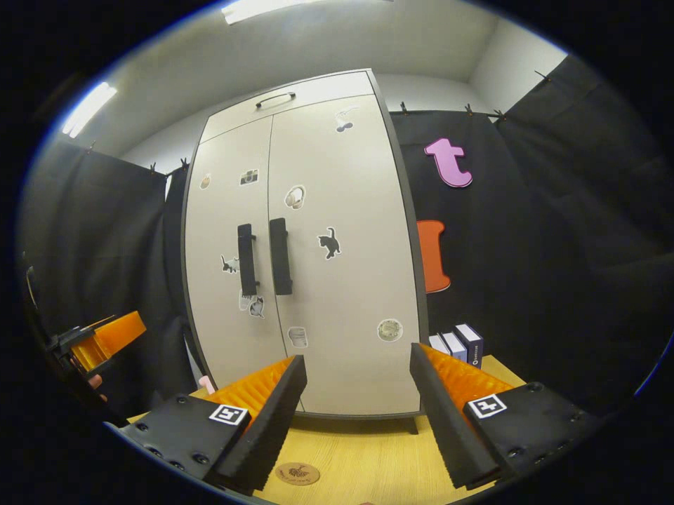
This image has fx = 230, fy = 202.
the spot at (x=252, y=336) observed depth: 388 mm.
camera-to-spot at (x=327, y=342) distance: 362 mm.
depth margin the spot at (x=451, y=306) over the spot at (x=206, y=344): 383 mm.
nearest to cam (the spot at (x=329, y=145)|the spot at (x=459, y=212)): The spot at (x=329, y=145).
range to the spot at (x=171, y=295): 880 mm.
